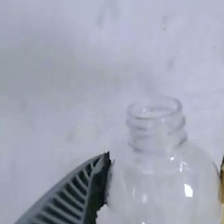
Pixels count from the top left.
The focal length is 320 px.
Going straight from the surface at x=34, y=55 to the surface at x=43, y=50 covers 6 millimeters.
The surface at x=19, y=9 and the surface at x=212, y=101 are 129 millimeters apart.
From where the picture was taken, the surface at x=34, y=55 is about 196 millimeters away.
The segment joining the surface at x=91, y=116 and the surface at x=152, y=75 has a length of 45 millimeters.
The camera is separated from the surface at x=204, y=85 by 190 millimeters.
